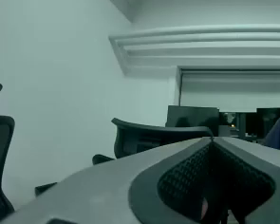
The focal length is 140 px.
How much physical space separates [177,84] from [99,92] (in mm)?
1053

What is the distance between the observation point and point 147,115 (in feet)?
6.992

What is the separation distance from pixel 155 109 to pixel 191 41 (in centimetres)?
105.0

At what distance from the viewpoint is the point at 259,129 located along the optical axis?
1.198 m

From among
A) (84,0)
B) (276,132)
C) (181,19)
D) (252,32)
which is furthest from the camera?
(181,19)

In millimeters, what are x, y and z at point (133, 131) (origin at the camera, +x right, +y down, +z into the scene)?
(-20, 56, 450)

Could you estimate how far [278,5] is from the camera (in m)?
0.984

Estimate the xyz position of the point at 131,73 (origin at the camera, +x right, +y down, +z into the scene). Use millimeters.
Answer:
(-153, -589, 2312)

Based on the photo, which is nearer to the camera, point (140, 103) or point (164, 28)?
point (164, 28)

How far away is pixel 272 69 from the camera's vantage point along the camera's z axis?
4.519 ft

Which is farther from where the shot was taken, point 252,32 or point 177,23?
point 177,23

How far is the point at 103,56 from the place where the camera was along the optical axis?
1.868m

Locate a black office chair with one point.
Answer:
(154, 136)

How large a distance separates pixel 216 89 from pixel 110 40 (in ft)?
5.427

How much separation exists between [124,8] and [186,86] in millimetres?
1659

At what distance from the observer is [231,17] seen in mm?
1400

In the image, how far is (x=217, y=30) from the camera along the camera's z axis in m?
1.180

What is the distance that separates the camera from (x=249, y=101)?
1.592 m
